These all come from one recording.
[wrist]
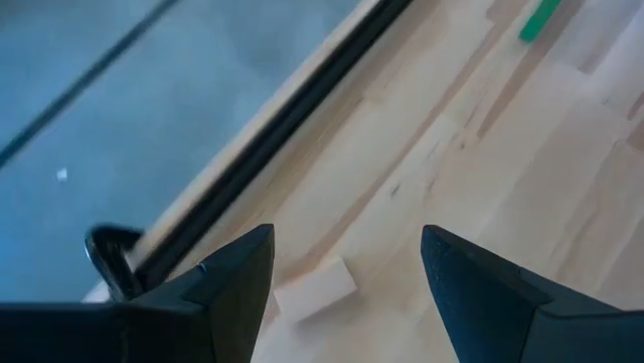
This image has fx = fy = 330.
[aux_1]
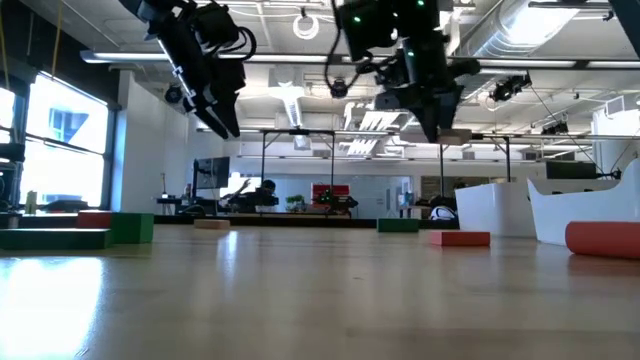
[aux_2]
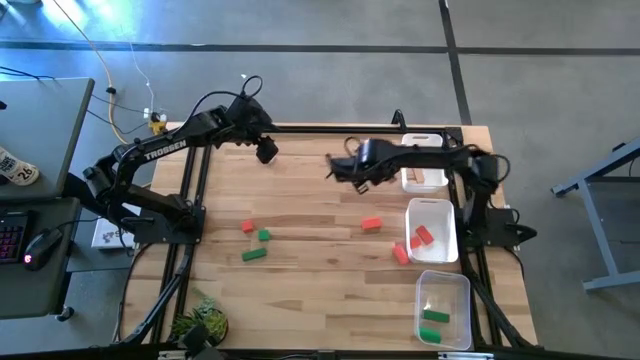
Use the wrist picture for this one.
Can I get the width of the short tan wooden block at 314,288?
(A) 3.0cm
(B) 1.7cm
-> A
